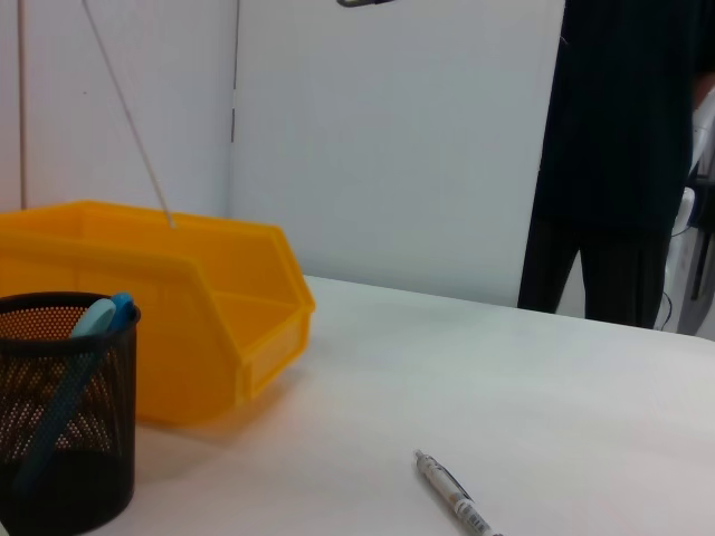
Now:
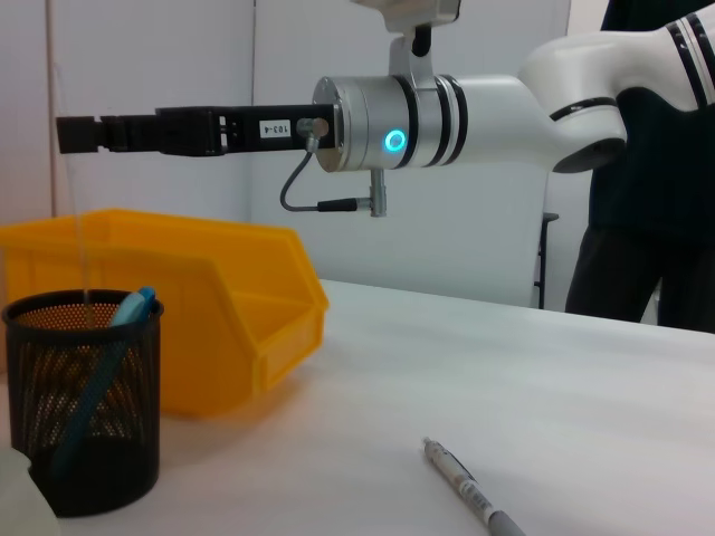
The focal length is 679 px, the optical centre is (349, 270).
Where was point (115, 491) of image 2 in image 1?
[86, 512]
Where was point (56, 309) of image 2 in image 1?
[23, 313]
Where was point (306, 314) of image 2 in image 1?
[292, 316]
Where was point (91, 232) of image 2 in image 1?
[64, 227]
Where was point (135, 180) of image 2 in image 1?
[112, 171]
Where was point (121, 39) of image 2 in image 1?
[97, 22]
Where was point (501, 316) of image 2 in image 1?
[490, 316]
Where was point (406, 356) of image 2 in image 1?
[394, 359]
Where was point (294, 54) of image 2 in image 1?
[280, 41]
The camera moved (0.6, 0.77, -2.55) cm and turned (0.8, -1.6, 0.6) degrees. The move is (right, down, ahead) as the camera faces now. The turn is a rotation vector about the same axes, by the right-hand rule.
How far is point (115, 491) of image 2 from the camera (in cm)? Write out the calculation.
In image 1: (86, 512)
Lens distortion: small
With the camera's turn undone = (86, 512) rotated by (-0.8, 1.6, -0.6) degrees = (109, 523)
Parallax in y = 523 - 491 = 32 px
Pixels from centre = 523 - 270 = 253 px
Depth = (focal length · move down - pixels from centre · move ahead) / parallax = (679 · 0.77 - 253 · (-2.55)) / 32 = (522.83 - (-645.15)) / 32 = 1167.98 / 32 = 36.5 cm
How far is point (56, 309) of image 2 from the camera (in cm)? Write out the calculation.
In image 1: (23, 313)
Lens distortion: small
With the camera's turn undone = (23, 313) rotated by (-0.8, 1.6, -0.6) degrees = (46, 325)
Parallax in y = 325 - 309 = 16 px
Pixels from centre = 325 - 270 = 55 px
Depth = (focal length · move down - pixels from centre · move ahead) / parallax = (679 · 0.77 - 55 · (-2.55)) / 16 = (522.83 - (-140.25)) / 16 = 663.08 / 16 = 41.4 cm
